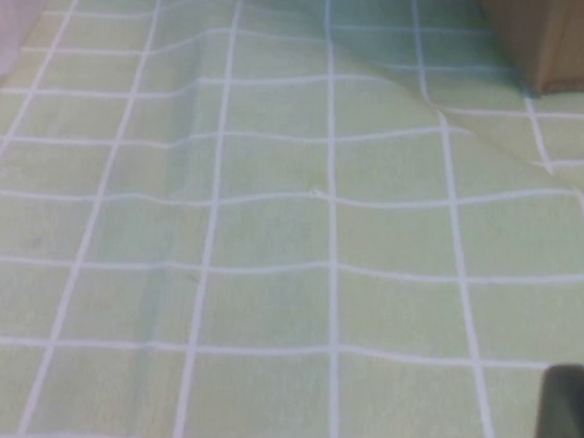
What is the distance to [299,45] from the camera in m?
0.42

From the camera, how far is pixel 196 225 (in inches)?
12.97

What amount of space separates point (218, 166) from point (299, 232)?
0.05m

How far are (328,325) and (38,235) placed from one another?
116 mm

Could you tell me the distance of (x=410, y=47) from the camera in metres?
0.45

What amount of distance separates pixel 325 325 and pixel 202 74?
16.2cm

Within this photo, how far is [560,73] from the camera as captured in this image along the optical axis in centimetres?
40.6

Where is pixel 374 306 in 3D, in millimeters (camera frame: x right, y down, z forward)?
(28, 30, 298)

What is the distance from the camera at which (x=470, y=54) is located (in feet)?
1.45

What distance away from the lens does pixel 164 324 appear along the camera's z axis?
0.956 feet

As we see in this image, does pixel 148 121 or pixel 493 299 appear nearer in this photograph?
pixel 493 299

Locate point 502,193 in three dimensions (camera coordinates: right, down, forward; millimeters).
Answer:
(81, -10, 344)

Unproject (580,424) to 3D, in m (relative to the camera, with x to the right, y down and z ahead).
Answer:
(0.032, 0.023, 0.098)

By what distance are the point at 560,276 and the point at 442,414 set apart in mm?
77

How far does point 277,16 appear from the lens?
1.491 feet

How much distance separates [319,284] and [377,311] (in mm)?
23

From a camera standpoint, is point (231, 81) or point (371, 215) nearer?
point (371, 215)

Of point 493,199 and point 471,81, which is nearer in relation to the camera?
point 493,199

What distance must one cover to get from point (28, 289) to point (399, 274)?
130 millimetres

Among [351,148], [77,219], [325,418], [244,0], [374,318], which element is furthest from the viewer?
[244,0]

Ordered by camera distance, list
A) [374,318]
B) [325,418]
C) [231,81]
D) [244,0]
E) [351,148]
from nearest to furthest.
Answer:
[325,418]
[374,318]
[351,148]
[231,81]
[244,0]

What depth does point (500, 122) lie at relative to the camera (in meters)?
0.40

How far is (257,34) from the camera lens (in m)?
0.43
